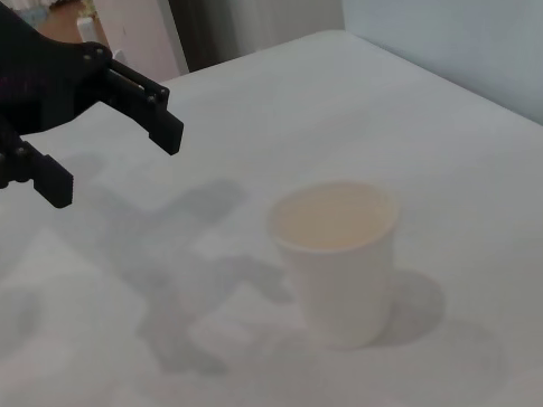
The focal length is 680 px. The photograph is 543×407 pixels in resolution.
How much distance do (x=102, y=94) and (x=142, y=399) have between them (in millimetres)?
174

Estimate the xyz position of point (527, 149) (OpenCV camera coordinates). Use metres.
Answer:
(0.211, -0.045, 0.552)

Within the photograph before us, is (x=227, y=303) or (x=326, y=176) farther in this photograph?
(x=326, y=176)

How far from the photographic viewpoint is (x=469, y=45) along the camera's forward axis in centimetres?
63.9

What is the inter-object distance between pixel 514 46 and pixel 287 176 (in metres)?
0.228

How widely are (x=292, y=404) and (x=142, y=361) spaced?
103mm

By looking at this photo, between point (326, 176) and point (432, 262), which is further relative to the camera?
point (326, 176)

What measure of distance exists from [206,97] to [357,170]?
0.247 metres

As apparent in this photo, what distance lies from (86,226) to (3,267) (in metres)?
0.069

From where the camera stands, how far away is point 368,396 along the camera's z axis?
36.8cm

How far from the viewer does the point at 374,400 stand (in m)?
0.366

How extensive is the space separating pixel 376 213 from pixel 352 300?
5.2 centimetres

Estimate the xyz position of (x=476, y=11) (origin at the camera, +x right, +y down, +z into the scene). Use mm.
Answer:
(186, -175, 612)

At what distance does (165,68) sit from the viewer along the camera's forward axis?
1.961m

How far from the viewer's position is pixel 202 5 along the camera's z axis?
182.2 centimetres

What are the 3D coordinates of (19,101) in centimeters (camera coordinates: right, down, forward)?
(-12.0, -4.9, 33.2)

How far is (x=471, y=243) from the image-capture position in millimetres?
464

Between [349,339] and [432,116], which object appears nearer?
[349,339]

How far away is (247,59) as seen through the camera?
2.739 feet

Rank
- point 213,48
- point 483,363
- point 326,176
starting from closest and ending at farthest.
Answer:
point 483,363 → point 326,176 → point 213,48

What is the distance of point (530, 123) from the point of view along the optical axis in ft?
1.918

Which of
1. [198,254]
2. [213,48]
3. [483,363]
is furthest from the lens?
[213,48]

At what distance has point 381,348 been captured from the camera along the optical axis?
0.396m
